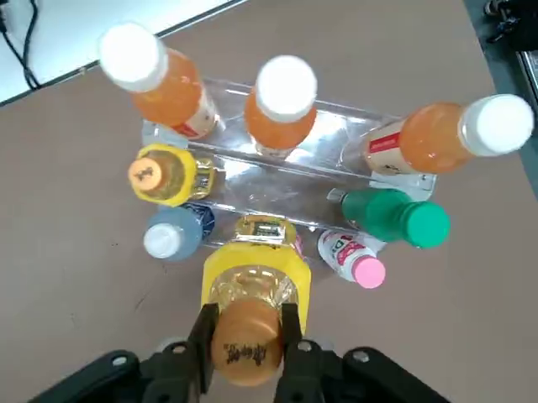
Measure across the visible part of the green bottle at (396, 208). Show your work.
True span ≈ 5.9 cm
Opposite edges: (391, 241), (400, 191)
Span in the image = √((400 − 391)² + (241 − 191)²) = 51 px
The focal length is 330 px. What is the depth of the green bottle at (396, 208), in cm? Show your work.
Distance = focal length × true span / span in the image = 330 × 5.9 / 51 = 38.2 cm
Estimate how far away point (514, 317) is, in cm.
62.3
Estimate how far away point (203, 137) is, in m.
0.40
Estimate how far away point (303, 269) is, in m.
0.18
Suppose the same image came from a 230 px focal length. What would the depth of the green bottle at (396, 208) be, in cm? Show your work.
Distance = focal length × true span / span in the image = 230 × 5.9 / 51 = 26.6 cm
